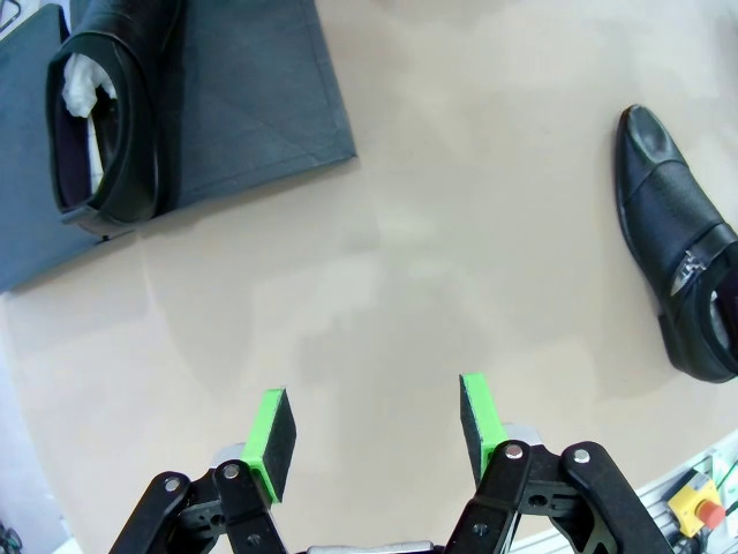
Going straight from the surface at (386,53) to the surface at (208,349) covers 0.320 meters.
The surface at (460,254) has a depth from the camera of 0.353 meters.
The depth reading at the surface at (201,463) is 0.358 meters.
